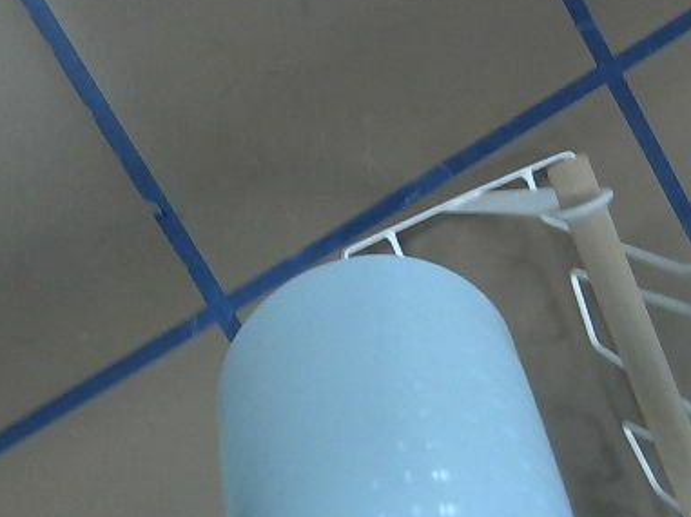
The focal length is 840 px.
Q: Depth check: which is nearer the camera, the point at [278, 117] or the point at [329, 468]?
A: the point at [329, 468]
